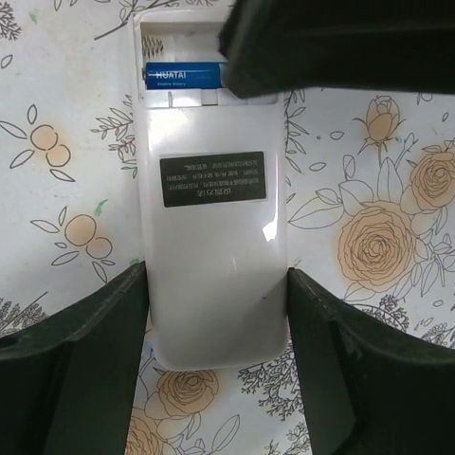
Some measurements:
Query: How wide must the gripper open to fit around the black label, in cm? Format: JSON
Result: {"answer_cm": 1.7}
Query: From this vantage point, how far off is the battery, in cm? Format: JSON
Result: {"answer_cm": 12.8}
Query: longest dimension the black label
Measure in cm. Format: JSON
Result: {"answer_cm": 3.6}
Query: How long is the battery, in cm? Format: JSON
Result: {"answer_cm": 2.6}
